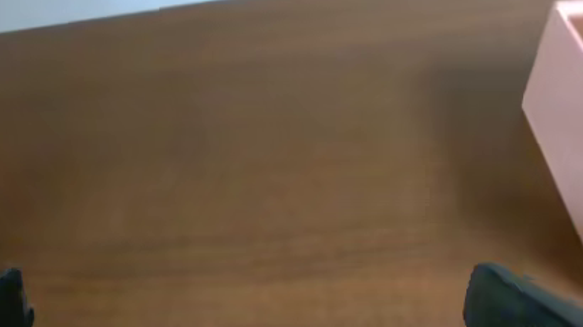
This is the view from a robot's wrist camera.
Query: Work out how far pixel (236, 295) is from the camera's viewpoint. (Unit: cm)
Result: I'd estimate 34.0 cm.
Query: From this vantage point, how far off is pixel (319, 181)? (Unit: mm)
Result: Estimated at 400 mm.
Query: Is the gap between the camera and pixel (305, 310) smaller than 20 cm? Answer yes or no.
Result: no
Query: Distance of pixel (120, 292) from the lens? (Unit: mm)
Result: Looks like 350 mm.
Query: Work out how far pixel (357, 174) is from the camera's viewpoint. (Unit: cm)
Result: Somewhere near 40.0 cm.
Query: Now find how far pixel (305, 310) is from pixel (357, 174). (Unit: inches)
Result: Approximately 5.0 in.
